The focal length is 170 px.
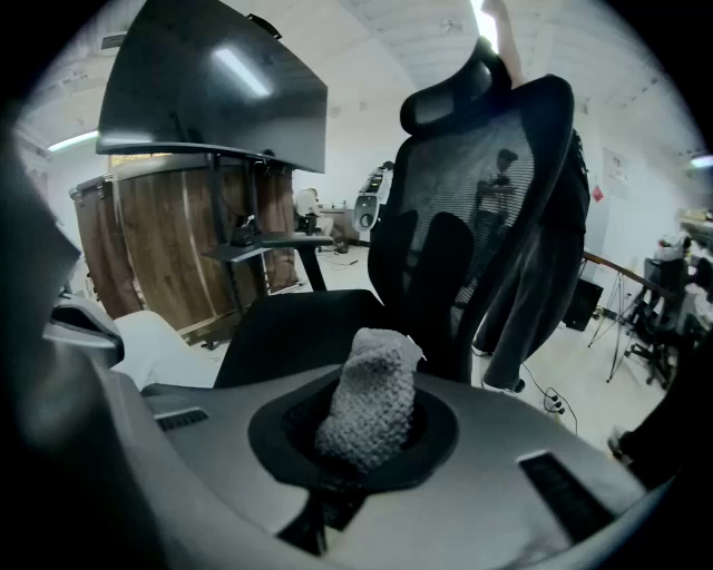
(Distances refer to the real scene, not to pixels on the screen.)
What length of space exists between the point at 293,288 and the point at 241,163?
0.818 metres

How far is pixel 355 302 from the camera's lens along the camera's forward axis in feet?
1.744

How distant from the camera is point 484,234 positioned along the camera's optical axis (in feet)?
0.645

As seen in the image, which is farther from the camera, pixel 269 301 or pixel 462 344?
pixel 269 301

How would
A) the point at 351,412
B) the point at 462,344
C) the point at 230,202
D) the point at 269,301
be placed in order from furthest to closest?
the point at 230,202, the point at 269,301, the point at 462,344, the point at 351,412

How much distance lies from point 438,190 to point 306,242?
0.406m

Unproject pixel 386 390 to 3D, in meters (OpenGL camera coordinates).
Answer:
(0.014, -0.052, -0.073)

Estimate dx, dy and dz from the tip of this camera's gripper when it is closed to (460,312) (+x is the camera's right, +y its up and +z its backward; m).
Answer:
(0.160, 0.009, -0.119)

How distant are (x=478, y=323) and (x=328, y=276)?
65.60 inches

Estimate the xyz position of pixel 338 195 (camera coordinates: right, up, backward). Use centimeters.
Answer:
(-38.5, 176.2, -314.0)

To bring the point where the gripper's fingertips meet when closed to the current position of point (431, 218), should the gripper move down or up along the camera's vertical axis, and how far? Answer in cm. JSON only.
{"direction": "up", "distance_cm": 18.1}

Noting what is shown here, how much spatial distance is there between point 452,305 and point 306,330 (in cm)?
34.4

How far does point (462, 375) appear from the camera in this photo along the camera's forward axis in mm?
220

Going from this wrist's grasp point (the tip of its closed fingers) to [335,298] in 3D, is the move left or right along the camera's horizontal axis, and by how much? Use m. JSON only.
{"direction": "left", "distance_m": 0.063}

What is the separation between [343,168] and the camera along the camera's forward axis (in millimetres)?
2942

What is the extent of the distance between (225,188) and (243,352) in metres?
0.810

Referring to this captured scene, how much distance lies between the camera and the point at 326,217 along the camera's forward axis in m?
2.714

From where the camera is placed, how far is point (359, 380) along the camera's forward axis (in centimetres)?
7.9

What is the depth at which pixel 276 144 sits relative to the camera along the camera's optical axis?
2.184 feet

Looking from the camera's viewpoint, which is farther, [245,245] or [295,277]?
[295,277]

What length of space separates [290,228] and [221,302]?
0.632m

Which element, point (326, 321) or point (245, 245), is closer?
point (326, 321)

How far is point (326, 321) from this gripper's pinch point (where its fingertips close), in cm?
36.0

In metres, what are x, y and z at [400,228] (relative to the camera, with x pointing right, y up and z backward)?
(0.109, 0.137, -0.407)

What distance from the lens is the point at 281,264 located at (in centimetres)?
104.2

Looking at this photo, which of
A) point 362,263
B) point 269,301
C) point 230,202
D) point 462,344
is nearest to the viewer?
point 462,344

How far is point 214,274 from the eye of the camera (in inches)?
30.12
